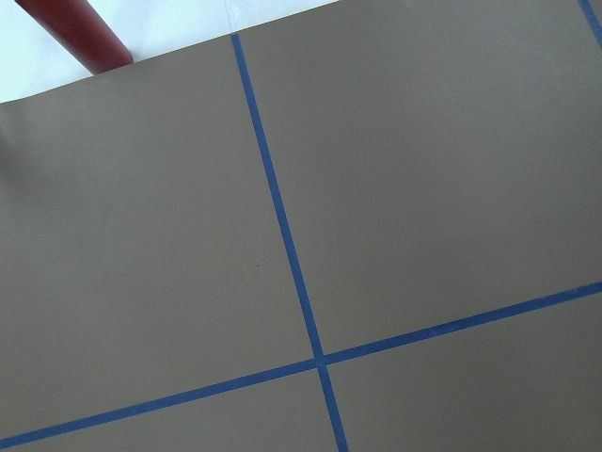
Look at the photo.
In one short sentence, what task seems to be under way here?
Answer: No clear task can be made out, as the view is mostly a bare surface marked with blue lines.
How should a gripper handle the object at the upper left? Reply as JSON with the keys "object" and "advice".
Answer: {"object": "red cylinder-like object", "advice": "Move the camera to see all of it first, then close the jaws gently across its rounded sides."}
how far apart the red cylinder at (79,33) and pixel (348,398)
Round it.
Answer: approximately 0.51 m
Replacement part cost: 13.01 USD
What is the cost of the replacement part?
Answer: 13.01 USD
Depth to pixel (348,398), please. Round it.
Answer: approximately 0.44 m
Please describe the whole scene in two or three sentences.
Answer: A plain grey-brown surface fills most of the view, divided into large sections by straight blue lines that cross near the lower middle. Along the top left is a white area, with part of a dark red, rounded object reaching in from the edge. The rest of the surface looks almost empty.
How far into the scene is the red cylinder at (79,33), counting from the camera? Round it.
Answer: approximately 0.51 m
